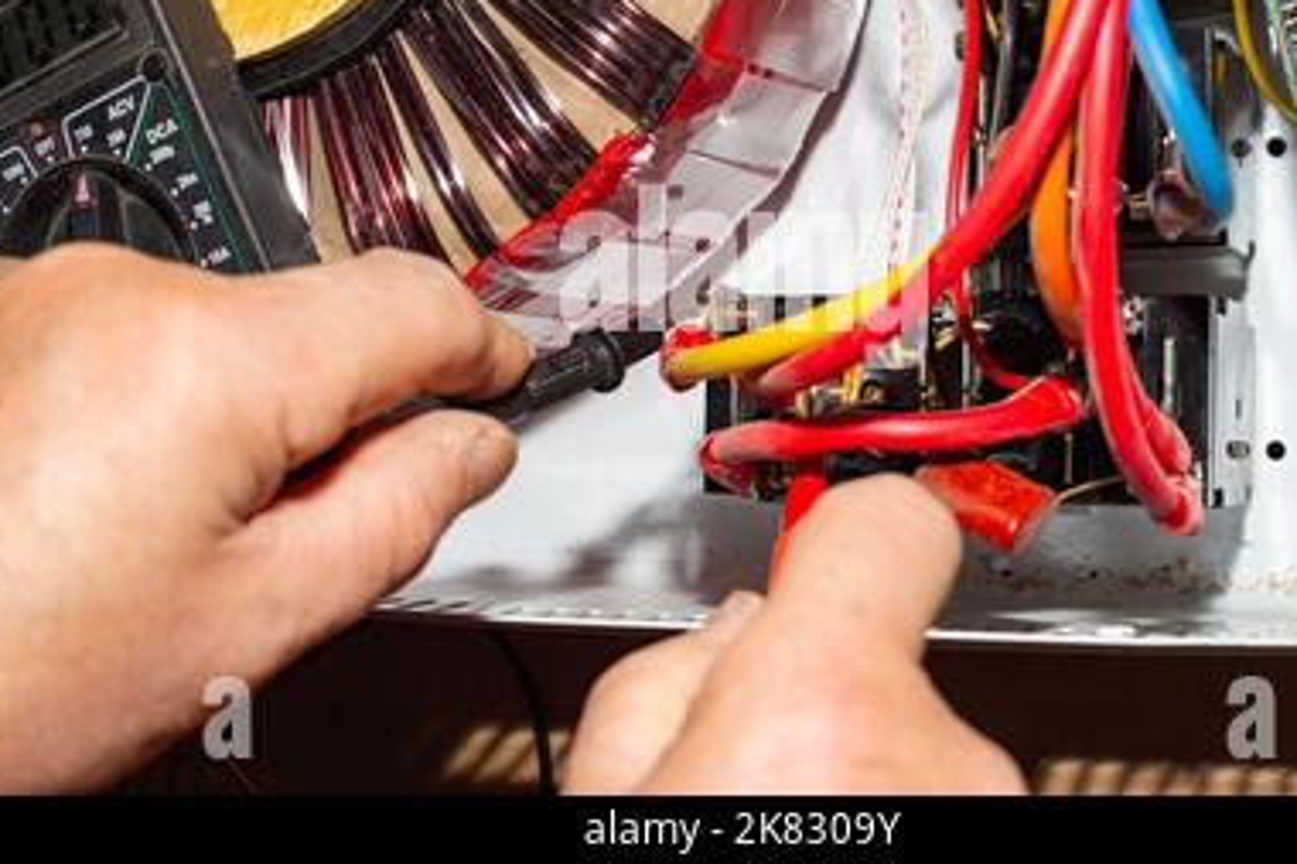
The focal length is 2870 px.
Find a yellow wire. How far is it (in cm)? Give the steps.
Location: (786, 332)
Edge pixels: (670, 380), (930, 254)
Span in the image = √((930 - 670)² + (380 - 254)²) = 289 px
True span ≈ 4.7 cm
Depth = focal length · true span / span in the image = 2870 · 4.7 / 289 = 46.7 cm
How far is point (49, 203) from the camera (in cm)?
52.1
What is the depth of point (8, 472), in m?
0.424
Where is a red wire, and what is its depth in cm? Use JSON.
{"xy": [1104, 291], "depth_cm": 43.7}
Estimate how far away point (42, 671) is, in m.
0.427
